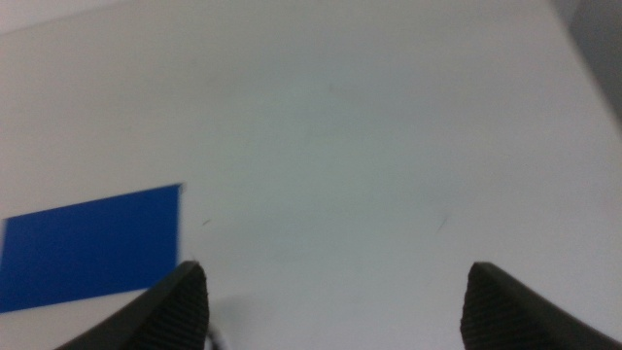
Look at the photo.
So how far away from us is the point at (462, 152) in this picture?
approx. 38.2 centimetres

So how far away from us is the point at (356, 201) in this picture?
approx. 38.5 centimetres

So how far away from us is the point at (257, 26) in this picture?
approx. 52.0 centimetres

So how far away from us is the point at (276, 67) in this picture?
approx. 48.1 centimetres

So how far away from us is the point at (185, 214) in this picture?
approx. 42.2 centimetres

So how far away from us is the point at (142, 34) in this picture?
approx. 56.8 centimetres

